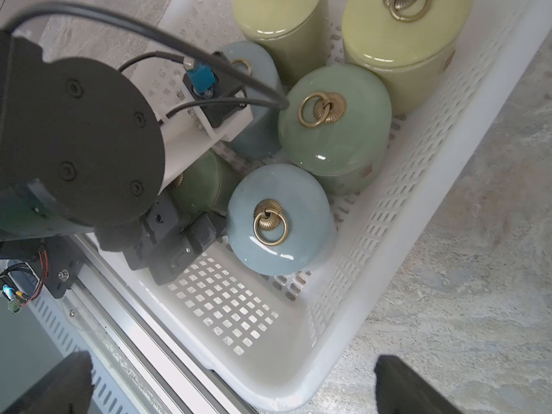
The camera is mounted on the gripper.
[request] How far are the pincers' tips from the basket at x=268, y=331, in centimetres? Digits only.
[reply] 17.8
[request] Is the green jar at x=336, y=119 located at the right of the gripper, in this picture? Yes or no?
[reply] Yes
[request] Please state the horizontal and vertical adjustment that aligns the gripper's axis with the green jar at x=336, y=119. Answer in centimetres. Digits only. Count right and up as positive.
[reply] [7.2, 3.9]
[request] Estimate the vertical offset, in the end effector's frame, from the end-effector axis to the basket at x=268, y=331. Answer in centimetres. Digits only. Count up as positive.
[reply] -12.8
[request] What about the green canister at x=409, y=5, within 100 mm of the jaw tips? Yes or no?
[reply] No
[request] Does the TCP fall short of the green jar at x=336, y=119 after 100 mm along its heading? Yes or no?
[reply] Yes
